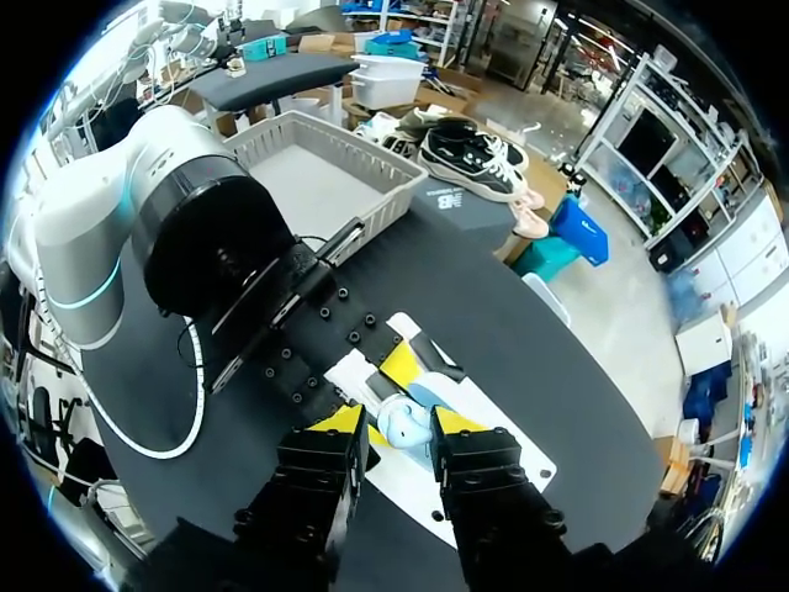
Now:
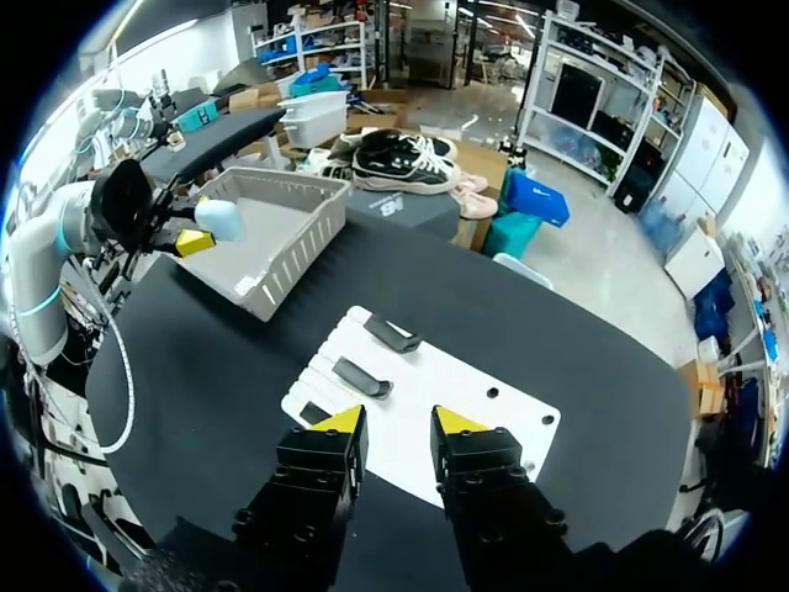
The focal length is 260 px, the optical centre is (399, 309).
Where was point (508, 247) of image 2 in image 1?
[541, 269]
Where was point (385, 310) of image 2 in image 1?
[431, 326]
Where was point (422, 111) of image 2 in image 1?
[491, 105]
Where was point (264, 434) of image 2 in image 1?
[271, 423]
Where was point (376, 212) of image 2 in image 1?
[433, 202]
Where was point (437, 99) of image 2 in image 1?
[509, 97]
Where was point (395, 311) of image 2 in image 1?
[438, 328]
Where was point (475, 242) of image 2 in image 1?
[511, 254]
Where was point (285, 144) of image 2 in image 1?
[348, 98]
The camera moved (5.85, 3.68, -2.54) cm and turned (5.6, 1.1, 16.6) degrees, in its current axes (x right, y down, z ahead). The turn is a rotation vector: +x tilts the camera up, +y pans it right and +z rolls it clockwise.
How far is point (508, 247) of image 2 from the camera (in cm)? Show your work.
In image 1: (541, 269)
Lens distortion: too large to triangulate
Estimated depth ≈ 110.5 cm
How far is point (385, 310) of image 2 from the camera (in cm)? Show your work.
In image 1: (431, 326)
Lens distortion: small
Corrected for the turn = (431, 326) rotated by (-5.6, -1.1, -16.6) degrees = (434, 342)
Disparity in x = 434 - 385 = 49 px
Pixels from centre = 434 - 399 = 35 px
Depth = (focal length × move right - pixels from centre × move ahead) / disparity = (260 × 5.85 - 35 × (-2.54)) / 49 = (1521 - (-88.9)) / 49 = 1609.9 / 49 = 32.9 cm
